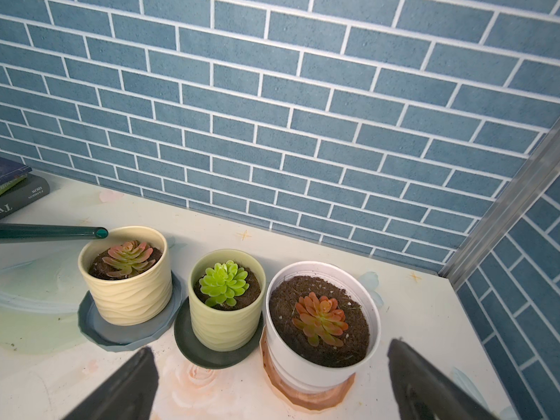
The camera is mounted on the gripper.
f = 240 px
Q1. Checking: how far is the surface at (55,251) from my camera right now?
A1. Around 41.1 cm

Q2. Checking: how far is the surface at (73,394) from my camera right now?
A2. Around 26.3 cm

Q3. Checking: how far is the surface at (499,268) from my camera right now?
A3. Around 47.6 cm

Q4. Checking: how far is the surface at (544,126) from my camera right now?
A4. Around 41.2 cm

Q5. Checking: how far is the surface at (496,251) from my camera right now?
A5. Around 49.1 cm

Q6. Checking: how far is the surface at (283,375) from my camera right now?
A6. Around 27.7 cm

